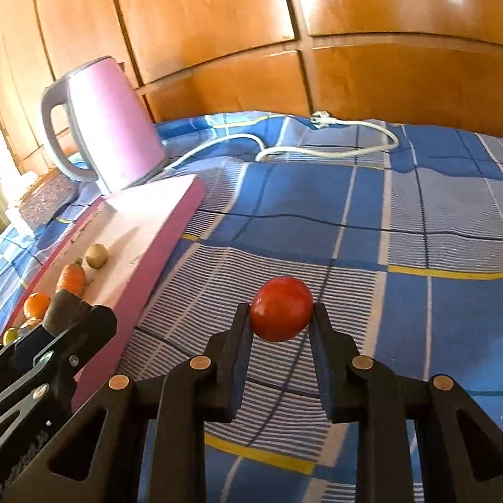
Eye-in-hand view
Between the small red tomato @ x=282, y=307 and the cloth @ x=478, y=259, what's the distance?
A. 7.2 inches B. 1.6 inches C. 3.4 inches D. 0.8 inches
A
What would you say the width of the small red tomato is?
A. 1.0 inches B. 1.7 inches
A
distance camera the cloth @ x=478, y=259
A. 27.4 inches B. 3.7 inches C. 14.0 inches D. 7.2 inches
D
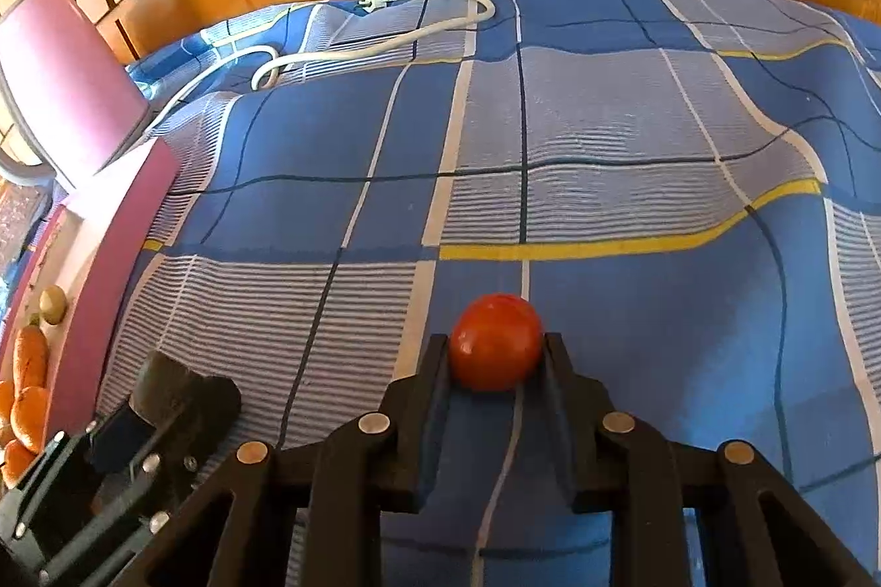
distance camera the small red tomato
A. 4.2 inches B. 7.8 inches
A
